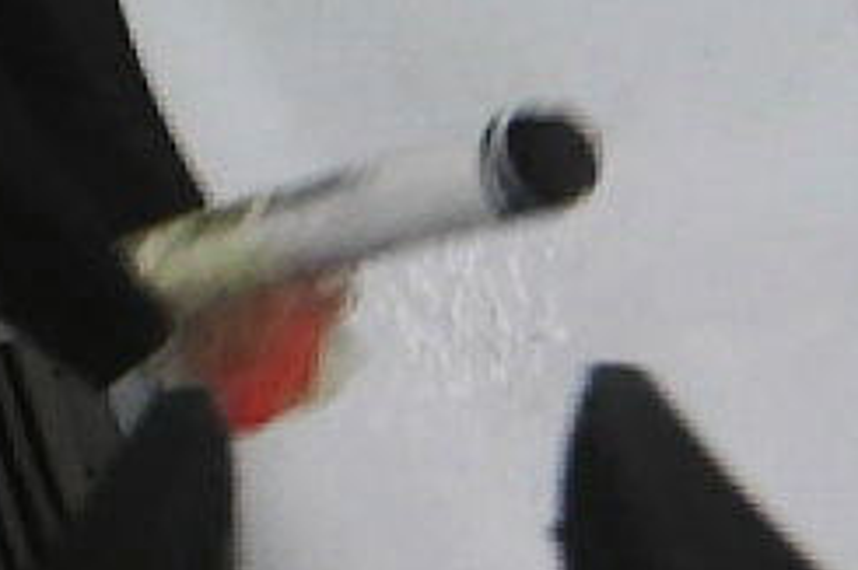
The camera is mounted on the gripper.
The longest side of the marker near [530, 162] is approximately 7 cm.
